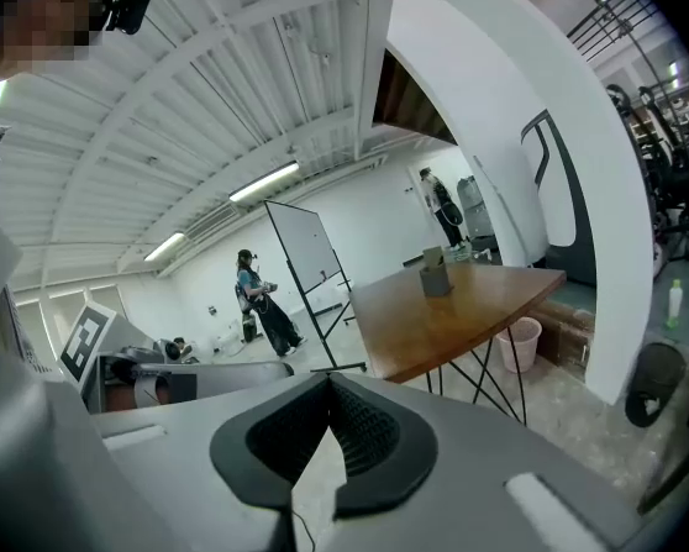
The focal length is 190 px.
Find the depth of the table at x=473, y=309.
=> 44.4 centimetres or so.
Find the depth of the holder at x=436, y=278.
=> 61.5 centimetres or so.
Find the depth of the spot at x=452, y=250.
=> 328.3 centimetres or so.
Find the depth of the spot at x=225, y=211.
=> 293.5 centimetres or so.
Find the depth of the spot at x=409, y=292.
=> 81.7 centimetres or so.
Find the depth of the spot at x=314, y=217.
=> 237.9 centimetres or so.
